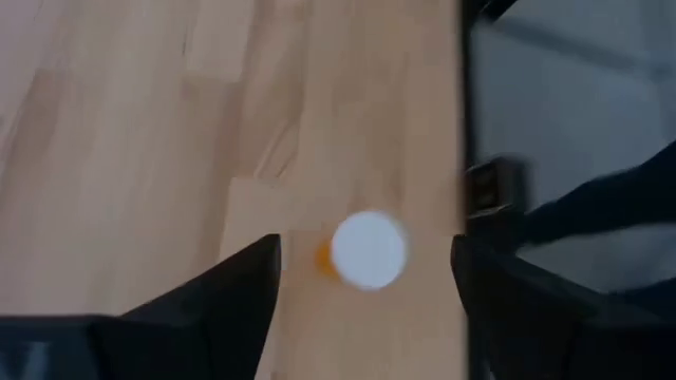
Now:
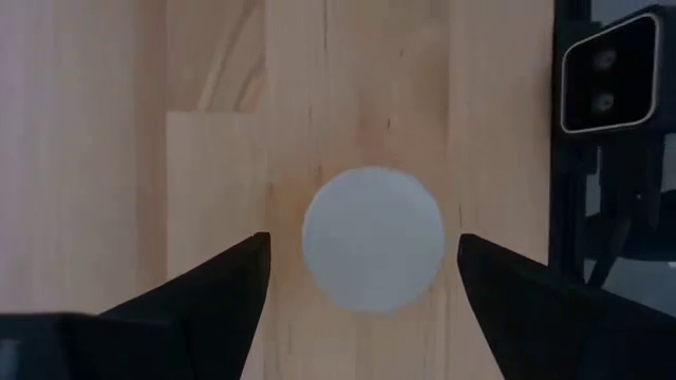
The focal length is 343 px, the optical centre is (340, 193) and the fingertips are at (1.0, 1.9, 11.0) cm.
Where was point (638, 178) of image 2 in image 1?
[507, 243]
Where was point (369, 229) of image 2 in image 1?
[368, 249]
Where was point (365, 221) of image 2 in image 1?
[367, 244]
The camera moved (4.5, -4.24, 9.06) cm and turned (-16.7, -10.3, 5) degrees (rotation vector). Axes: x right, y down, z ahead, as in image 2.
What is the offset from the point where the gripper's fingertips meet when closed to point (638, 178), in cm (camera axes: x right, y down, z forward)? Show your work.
Match in image 1: (507, 243)
Lens distortion: small
With the camera's turn undone = (507, 243) rotated by (16.7, 10.3, -5) degrees = (593, 122)
Parallax in y = 122 − 178 = -56 px
Pixels from centre = 122 − 193 = -71 px
Depth = (focal length × move down − pixels from centre × move ahead) ÷ parallax = (343 × (-4.24) − (-71) × 9.06) ÷ (-56) = (-1454.32 − (-643.26)) ÷ (-56) = -811.06 ÷ (-56) = 14.5 cm
Right of the camera ≈ 12.8 cm
Down from the camera ≈ -0.6 cm
Offset = (right, down, depth) − fingertips = (12.8, -0.6, 14.5) − (1.0, 1.9, 11.0) = (11.8, -2.5, 3.5) cm
Is that point where the fingertips would close? no
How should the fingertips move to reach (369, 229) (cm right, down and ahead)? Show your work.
Match in image 1: (368, 249)
Lens distortion: small
With the camera's turn undone = (368, 249) rotated by (16.7, 10.3, -5) degrees = (432, 143)
Parallax in y = 143 − 229 = -86 px
Pixels from centre = 143 − 193 = -50 px
Depth = (focal length × move down − pixels from centre × move ahead) ÷ parallax = (343 × (-4.24) − (-50) × 9.06) ÷ (-86) = (-1454.32 − (-453)) ÷ (-86) = -1001.32 ÷ (-86) = 11.6 cm
Right of the camera = (x − centre x) × depth ÷ focal length = (369 − 340) × 11.6 ÷ 343 = 1.0 cm
Down from the camera = (y − centre y) × depth ÷ focal length = (229 − 193) × 11.6 ÷ 343 = 1.2 cm
Offset = (right, down, depth) − fingertips = (1.0, 1.2, 11.6) − (1.0, 1.9, 11.0) = (0.0, -0.7, 0.6) cm
Is that point where the fingertips would close? maybe
